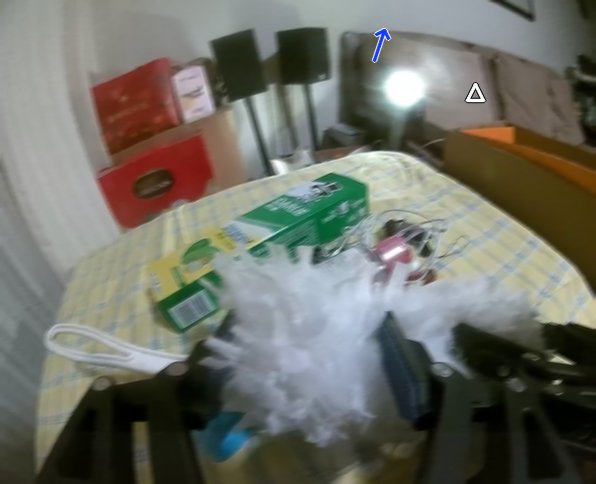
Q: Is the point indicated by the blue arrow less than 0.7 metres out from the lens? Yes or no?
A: No
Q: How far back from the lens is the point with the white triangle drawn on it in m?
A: 0.835 metres
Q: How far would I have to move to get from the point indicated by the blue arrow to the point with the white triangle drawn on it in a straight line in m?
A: 0.498 metres
